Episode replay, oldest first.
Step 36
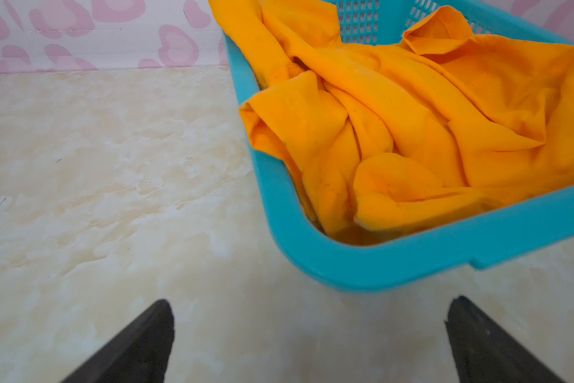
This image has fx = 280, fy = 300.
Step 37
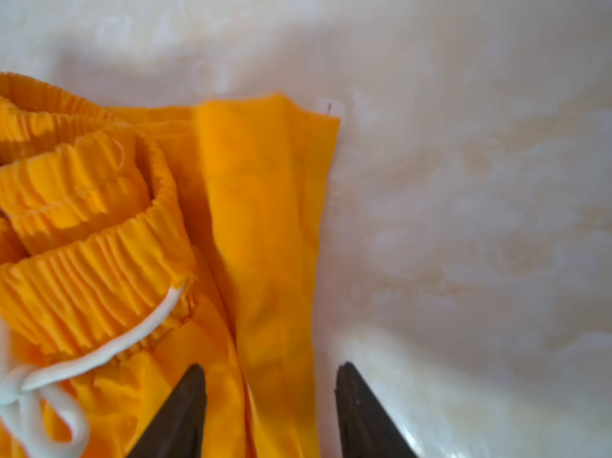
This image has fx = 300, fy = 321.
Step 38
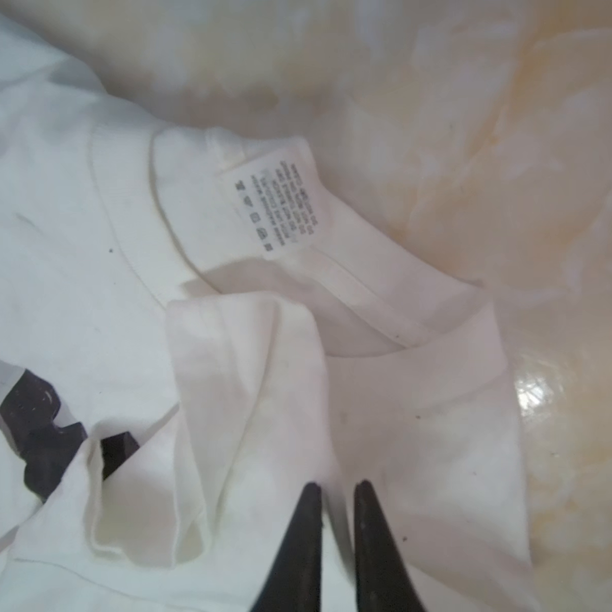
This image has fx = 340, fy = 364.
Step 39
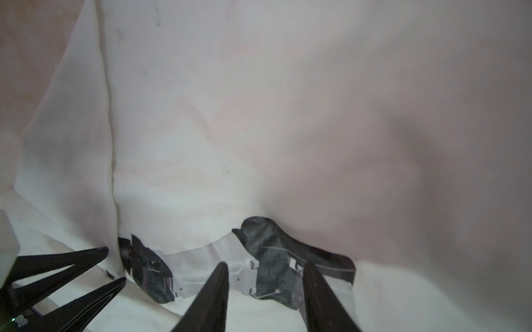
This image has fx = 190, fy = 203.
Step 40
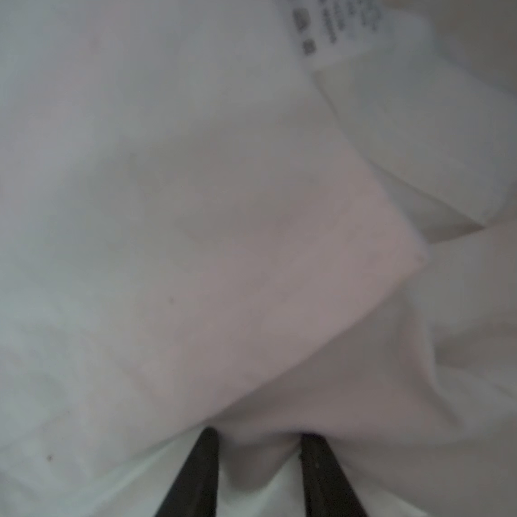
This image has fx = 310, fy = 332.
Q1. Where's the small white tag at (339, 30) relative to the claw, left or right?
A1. Right.

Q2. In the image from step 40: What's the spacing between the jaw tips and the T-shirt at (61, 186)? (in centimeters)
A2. 8.8 cm.

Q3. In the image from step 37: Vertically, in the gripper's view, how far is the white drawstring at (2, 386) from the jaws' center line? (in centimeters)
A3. 0.7 cm down.

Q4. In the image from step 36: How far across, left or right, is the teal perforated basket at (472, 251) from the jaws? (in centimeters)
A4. 5.5 cm to the right.

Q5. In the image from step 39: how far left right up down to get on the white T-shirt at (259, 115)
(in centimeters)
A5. 0.1 cm to the left, then 6.3 cm up.

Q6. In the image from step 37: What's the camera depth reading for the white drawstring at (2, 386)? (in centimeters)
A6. 10.0 cm.

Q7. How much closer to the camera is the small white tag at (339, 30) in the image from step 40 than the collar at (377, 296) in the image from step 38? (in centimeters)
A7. 5.6 cm.

